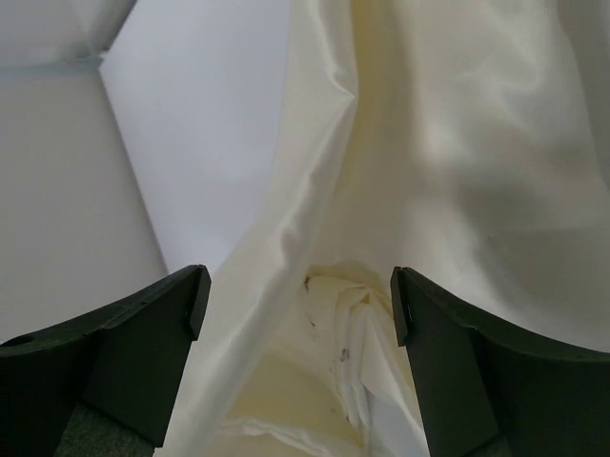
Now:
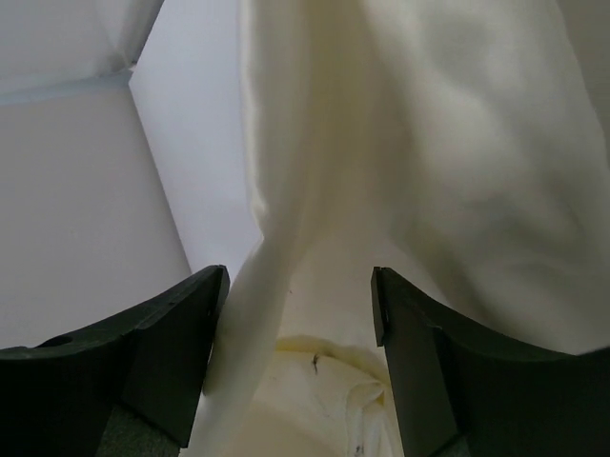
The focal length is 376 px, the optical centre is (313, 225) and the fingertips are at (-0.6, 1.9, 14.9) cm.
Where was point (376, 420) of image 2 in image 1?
[359, 315]
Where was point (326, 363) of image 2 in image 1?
[316, 280]
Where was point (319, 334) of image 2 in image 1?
[312, 262]
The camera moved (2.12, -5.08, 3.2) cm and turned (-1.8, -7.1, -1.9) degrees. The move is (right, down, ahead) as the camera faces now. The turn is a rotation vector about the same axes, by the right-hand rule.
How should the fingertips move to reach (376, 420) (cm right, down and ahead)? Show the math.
Same point in image 1: (359, 315)
Lens distortion: small
Corrected for the turn = (359, 315) rotated by (1.8, 7.1, 1.9) degrees = (404, 307)
Disparity in y = 307 - 420 = -113 px
Pixels from centre = 307 - 225 = 82 px
Depth = (focal length * move down - pixels from centre * move ahead) / disparity = (376 * (-5.08) - 82 * 3.2) / (-113) = (-1910.08 - 262.4) / (-113) = -2172.48 / (-113) = 19.2 cm
Right of the camera ≈ 3.3 cm
Down from the camera ≈ 10.1 cm
Offset = (right, down, depth) - fingertips = (3.3, 10.1, 19.2) - (-0.6, 1.9, 14.9) = (3.9, 8.2, 4.3) cm
If I closed now, would that point be between the fingertips? no
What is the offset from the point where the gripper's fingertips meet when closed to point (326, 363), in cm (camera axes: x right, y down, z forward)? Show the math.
Same point in image 1: (316, 280)
Lens distortion: small
Corrected for the turn = (316, 280) rotated by (1.8, 7.1, 1.9) degrees = (361, 269)
Disparity in y = 269 - 363 = -94 px
Pixels from centre = 269 - 225 = 44 px
Depth = (focal length * move down - pixels from centre * move ahead) / disparity = (376 * (-5.08) - 44 * 3.2) / (-94) = (-1910.08 - 140.8) / (-94) = -2050.88 / (-94) = 21.8 cm
Right of the camera = (x - centre x) * depth / focal length = (326 - 313) * 21.8 / 376 = 0.8 cm
Down from the camera = (y - centre y) * depth / focal length = (363 - 225) * 21.8 / 376 = 8.0 cm
Offset = (right, down, depth) - fingertips = (0.8, 8.0, 21.8) - (-0.6, 1.9, 14.9) = (1.4, 6.1, 6.9) cm
If I closed now, would that point be between the fingertips? no
